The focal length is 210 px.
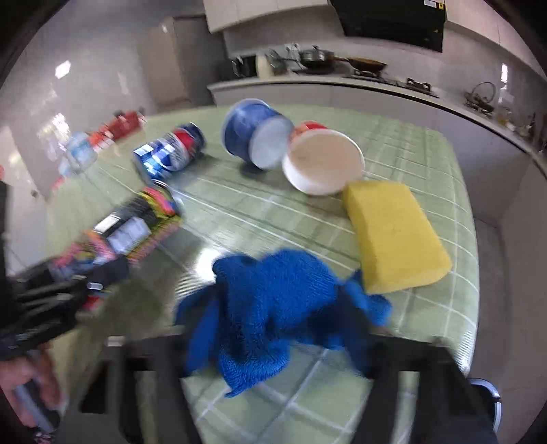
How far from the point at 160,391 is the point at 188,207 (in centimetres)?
20.1

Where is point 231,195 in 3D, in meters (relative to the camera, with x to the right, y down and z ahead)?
(-0.048, -0.041, 0.220)

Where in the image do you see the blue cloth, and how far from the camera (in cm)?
(274, 307), 9.4 cm

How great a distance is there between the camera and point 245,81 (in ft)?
4.93

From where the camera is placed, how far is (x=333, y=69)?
139.1cm

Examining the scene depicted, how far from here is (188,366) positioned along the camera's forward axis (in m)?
0.06

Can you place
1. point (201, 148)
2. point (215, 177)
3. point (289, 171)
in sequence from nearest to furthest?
1. point (289, 171)
2. point (215, 177)
3. point (201, 148)

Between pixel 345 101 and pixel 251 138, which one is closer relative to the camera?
pixel 251 138

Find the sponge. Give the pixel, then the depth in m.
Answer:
[393, 236], 0.127 m

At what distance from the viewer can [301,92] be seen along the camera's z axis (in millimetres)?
1357

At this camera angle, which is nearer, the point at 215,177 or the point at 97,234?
the point at 97,234

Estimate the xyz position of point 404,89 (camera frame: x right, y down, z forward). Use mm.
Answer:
(832, -943, 923)

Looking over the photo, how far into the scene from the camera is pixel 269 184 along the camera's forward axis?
223mm

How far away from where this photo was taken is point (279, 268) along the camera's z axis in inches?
4.13

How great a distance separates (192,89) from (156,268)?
7.449ft

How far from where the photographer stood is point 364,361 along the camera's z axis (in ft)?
0.20

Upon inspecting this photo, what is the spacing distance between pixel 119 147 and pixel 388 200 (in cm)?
79.7

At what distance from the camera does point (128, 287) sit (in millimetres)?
155

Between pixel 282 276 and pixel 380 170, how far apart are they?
19.5cm
